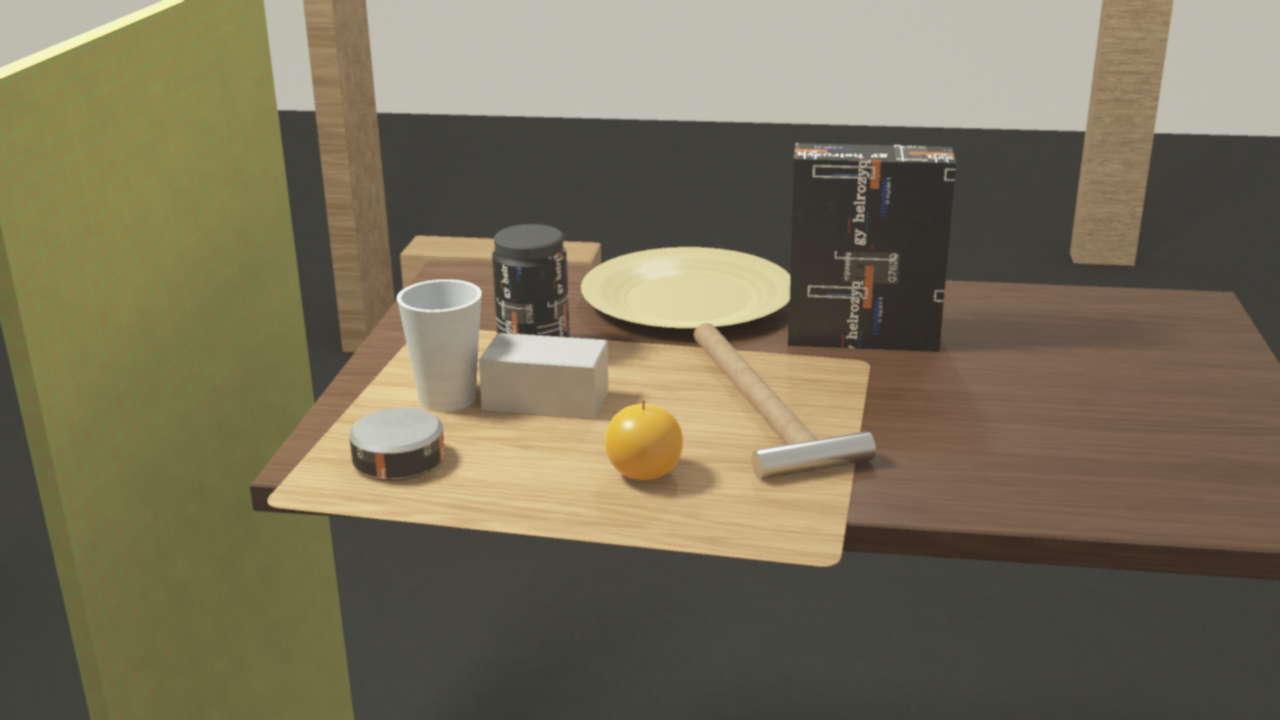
- i need the depth for the plate at (x=687, y=287)
- 1.64 metres
- I want the one farther from the camera, the box at (x=870, y=246) or the point at (x=23, y=596).
- the point at (x=23, y=596)
- Which one is closer up, the block at (x=544, y=376) or the point at (x=222, y=264)?
- the block at (x=544, y=376)
- What distance separates the can at (x=397, y=443) from the camera?
- 1.23 metres
- the point at (x=596, y=258) further from lens than the point at (x=855, y=258)
(Y/N)
- Y
- How far is the point at (x=506, y=308) from where the picture was taken?
- 1.43 metres
- the depth at the point at (x=884, y=183)?
- 1.41 metres
